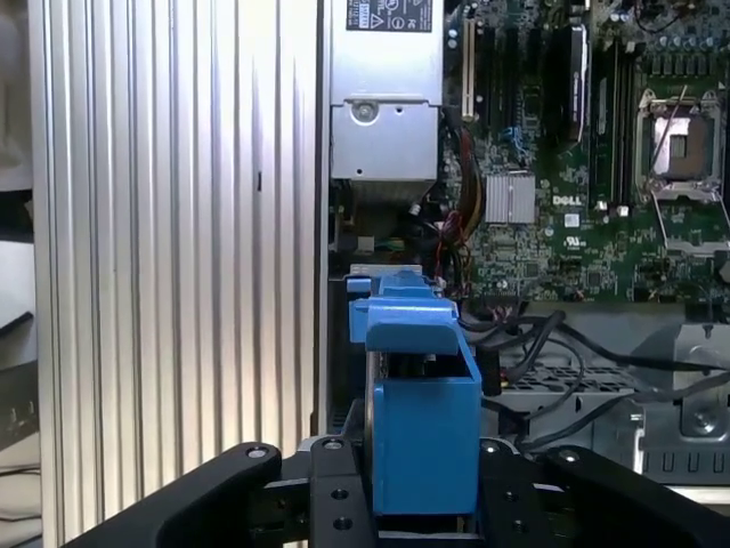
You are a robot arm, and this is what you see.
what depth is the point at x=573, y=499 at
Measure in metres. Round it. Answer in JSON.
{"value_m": 0.10}
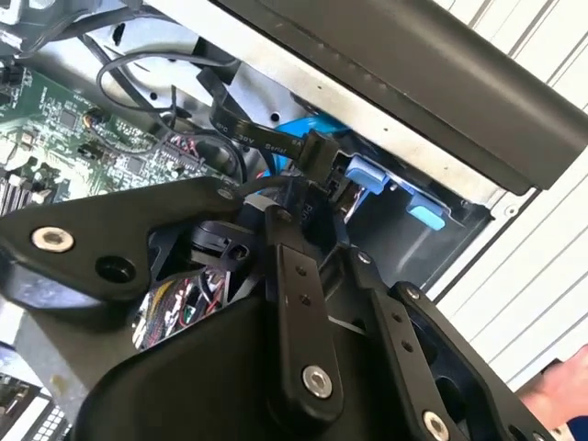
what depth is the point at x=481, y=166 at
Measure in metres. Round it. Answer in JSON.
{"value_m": 0.14}
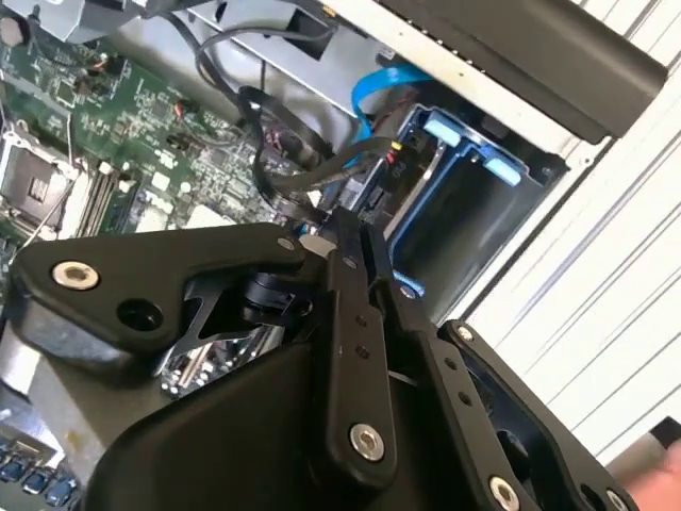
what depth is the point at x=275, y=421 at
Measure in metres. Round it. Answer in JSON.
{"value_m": 0.07}
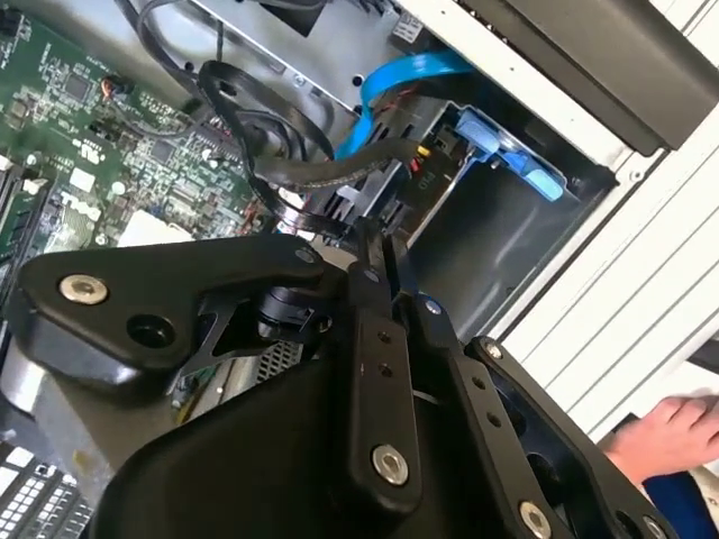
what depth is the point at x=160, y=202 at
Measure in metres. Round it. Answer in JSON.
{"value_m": 0.30}
